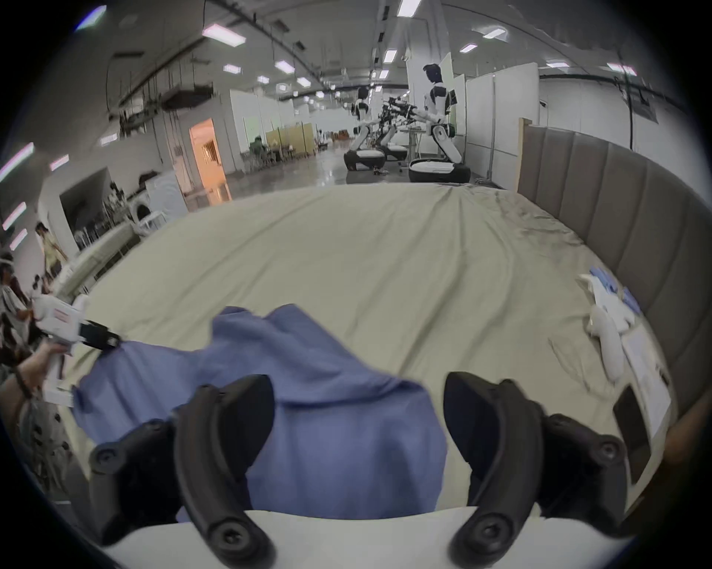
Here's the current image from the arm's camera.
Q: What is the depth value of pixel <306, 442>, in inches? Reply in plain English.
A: The z-distance from the camera to pixel <306, 442> is 6.0 inches.
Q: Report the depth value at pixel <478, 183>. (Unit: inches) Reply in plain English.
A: Pixel <478, 183> sits 102.5 inches from the camera.
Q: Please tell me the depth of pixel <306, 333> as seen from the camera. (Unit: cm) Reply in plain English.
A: Seen from the camera, pixel <306, 333> lies at a depth of 24.4 centimeters.
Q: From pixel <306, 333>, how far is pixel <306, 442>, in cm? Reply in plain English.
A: The direct distance between pixel <306, 333> and pixel <306, 442> works out to 12.5 centimeters.
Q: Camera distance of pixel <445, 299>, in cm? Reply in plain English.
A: In this image, the depth of pixel <445, 299> is roughly 28.6 centimeters.
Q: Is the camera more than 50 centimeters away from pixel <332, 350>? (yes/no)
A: No
